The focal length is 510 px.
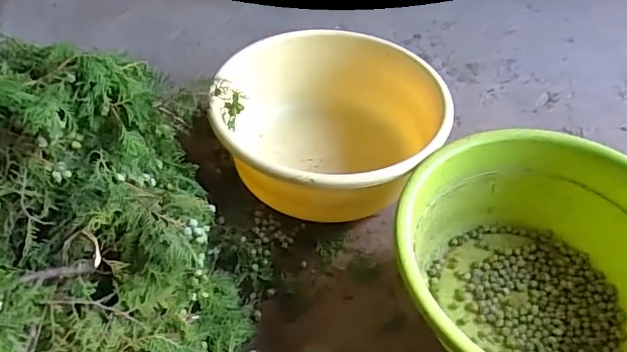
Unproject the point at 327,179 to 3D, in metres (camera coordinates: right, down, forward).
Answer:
(0.022, 0.006, 0.789)

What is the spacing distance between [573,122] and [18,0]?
1449 mm

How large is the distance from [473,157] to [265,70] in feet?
1.513

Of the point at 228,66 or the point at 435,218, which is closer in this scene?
the point at 435,218

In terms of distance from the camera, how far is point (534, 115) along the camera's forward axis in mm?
1137

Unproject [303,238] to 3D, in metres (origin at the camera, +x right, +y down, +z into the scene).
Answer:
(-0.018, 0.113, 0.906)

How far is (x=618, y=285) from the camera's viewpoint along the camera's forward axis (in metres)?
0.824

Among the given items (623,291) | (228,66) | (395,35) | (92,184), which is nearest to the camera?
(92,184)

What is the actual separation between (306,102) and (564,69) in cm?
65.8

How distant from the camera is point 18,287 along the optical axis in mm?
588

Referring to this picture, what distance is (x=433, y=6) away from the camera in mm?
1466

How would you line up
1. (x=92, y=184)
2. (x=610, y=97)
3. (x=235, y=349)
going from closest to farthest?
1. (x=92, y=184)
2. (x=235, y=349)
3. (x=610, y=97)

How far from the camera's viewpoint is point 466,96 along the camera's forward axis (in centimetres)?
117.5

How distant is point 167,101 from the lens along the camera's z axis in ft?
2.722

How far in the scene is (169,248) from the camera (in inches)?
25.31

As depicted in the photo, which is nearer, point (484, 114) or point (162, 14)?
point (484, 114)

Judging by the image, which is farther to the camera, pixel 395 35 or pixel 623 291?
pixel 395 35

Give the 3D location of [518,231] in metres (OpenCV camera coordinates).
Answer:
(0.375, 0.101, 0.922)

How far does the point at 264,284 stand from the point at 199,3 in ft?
2.950

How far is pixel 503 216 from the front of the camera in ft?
3.053

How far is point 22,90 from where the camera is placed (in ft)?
1.992

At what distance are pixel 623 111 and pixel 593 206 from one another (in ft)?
1.339

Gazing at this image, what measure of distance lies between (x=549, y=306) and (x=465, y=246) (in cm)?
16.3
